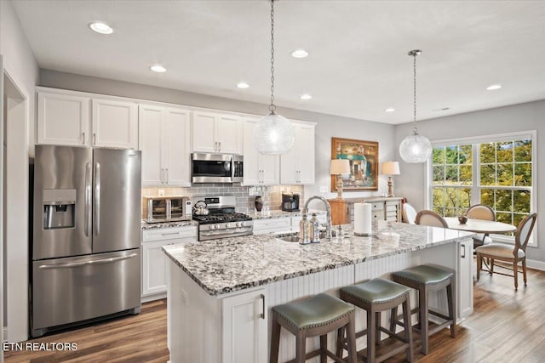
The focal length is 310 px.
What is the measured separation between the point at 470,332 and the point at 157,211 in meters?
3.54

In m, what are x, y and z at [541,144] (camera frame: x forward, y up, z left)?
(4.75, 0.57, -4.18)

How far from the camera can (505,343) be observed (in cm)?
264

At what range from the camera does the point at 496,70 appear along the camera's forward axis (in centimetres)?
348

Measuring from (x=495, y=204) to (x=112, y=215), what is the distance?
237 inches

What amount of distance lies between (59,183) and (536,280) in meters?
6.02

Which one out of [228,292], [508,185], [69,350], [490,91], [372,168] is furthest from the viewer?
[372,168]

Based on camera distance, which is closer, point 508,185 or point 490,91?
point 490,91

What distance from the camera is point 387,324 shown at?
2.69 metres

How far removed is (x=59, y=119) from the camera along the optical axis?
10.7 feet

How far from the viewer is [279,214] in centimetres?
462

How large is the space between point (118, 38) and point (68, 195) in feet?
5.02

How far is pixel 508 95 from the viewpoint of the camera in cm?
450

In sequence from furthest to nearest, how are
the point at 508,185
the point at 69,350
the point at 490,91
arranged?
the point at 508,185
the point at 490,91
the point at 69,350

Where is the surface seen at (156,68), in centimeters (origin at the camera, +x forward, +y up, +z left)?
(338, 125, 128)

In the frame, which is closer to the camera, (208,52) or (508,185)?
(208,52)

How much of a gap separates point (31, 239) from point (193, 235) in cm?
159

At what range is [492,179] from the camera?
213 inches

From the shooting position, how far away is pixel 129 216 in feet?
10.7

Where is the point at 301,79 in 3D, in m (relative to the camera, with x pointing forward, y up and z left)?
(3.78, 1.26, -0.35)

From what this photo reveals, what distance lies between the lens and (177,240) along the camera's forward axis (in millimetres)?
3711

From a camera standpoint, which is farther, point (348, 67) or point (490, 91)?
point (490, 91)

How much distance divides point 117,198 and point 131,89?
1.54 m
